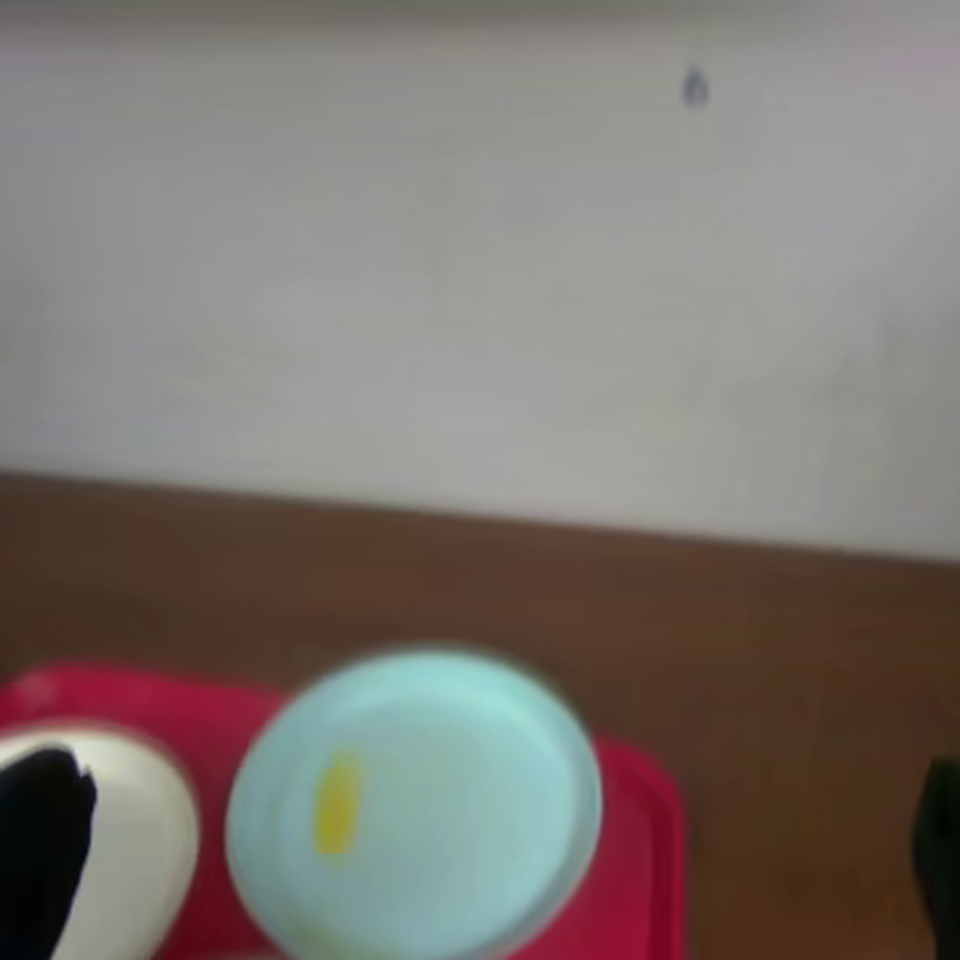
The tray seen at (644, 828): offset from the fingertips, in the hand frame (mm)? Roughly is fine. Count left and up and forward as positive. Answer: [-75, -282, 262]
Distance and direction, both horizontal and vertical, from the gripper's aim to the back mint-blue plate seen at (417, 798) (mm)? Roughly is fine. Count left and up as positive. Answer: [44, -273]
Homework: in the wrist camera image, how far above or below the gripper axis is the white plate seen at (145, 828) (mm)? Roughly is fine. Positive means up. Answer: -278
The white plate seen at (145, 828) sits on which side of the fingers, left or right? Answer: left
